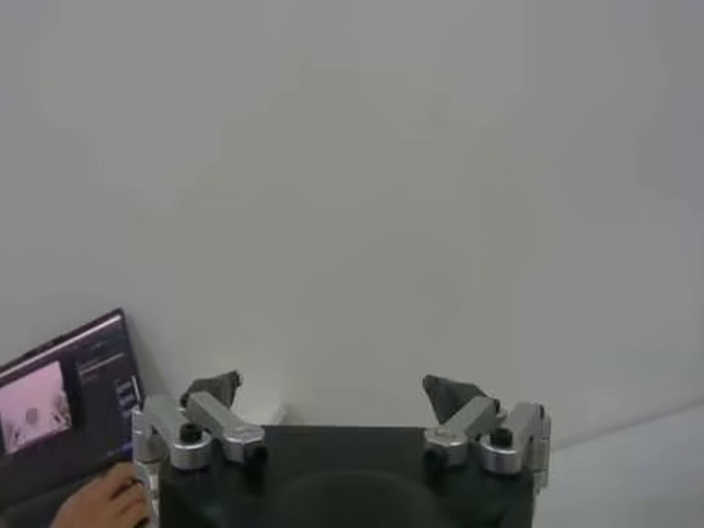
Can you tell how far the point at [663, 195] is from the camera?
61.8 cm
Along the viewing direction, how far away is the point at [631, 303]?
64.3 cm
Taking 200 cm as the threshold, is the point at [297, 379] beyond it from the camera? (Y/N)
N
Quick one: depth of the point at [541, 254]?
65.1 cm
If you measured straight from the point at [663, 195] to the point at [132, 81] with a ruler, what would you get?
75.8 cm
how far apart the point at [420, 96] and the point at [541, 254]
26.6 cm
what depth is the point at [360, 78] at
65.3 cm
